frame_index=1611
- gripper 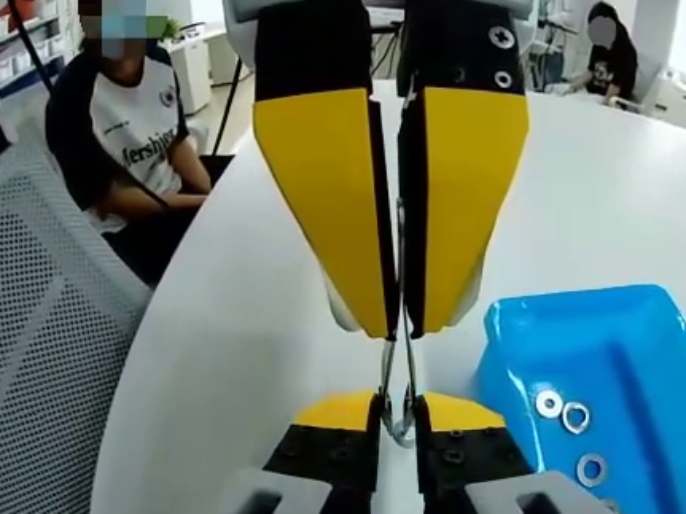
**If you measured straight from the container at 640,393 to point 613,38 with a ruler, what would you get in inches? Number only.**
84.6

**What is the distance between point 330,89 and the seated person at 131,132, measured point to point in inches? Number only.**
28.8

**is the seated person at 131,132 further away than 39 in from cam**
no

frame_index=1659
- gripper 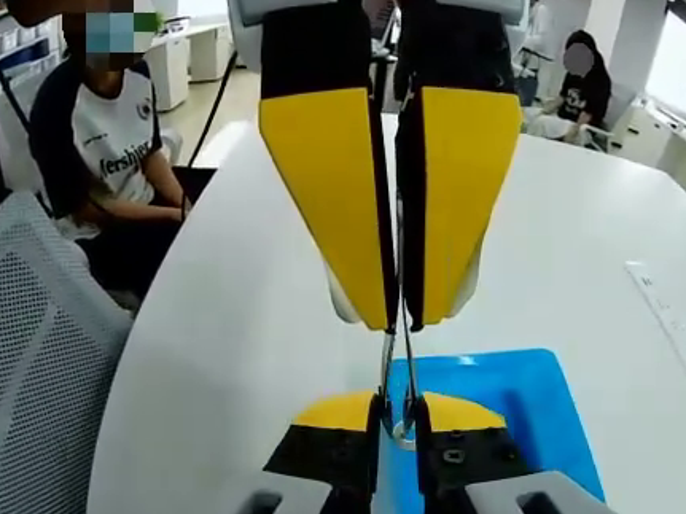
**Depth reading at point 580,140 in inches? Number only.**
61.7

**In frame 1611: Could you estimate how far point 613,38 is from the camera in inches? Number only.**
45.2

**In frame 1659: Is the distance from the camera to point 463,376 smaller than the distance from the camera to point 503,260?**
yes

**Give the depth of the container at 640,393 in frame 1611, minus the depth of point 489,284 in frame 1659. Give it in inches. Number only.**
-7.4

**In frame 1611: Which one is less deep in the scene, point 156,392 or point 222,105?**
point 156,392

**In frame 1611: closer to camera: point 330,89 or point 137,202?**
point 330,89

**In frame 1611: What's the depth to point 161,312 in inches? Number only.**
8.6

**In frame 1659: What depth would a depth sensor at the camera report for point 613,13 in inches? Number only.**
83.2

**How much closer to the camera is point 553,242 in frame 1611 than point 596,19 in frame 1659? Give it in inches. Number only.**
85.8

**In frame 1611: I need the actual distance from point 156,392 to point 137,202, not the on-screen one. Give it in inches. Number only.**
24.1

